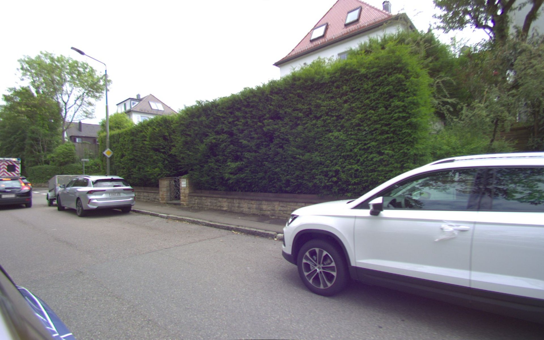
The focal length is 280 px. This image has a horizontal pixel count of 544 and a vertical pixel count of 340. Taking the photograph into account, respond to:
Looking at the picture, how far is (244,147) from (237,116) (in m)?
1.07

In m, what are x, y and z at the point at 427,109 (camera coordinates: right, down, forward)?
(3.23, -1.16, 5.70)

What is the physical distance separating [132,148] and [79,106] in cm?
2664

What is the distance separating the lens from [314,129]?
7.50 metres

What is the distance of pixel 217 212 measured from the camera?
9766 millimetres

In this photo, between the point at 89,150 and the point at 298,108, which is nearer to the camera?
the point at 298,108

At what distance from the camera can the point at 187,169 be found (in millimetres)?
11524

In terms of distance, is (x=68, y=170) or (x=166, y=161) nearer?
(x=166, y=161)

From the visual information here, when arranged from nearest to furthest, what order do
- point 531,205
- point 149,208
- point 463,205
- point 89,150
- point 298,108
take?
1. point 531,205
2. point 463,205
3. point 298,108
4. point 149,208
5. point 89,150

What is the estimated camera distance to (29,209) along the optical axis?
12.5 metres

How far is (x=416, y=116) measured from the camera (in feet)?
19.0

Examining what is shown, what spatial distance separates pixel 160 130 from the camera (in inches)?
496

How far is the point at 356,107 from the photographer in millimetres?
6891

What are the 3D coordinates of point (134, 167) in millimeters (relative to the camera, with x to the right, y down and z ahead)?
(-6831, -91, 14510)

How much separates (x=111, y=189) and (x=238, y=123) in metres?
5.29

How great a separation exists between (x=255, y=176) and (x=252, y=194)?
786mm

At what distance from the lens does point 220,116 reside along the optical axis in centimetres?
997

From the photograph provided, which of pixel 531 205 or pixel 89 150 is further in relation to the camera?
pixel 89 150

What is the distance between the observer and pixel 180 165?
13.6 meters

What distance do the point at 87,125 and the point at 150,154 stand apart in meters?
65.6

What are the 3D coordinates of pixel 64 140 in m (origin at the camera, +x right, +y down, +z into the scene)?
(-23.57, -3.22, 32.79)

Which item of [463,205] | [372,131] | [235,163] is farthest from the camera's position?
[235,163]

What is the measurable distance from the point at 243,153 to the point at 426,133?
5.35 meters
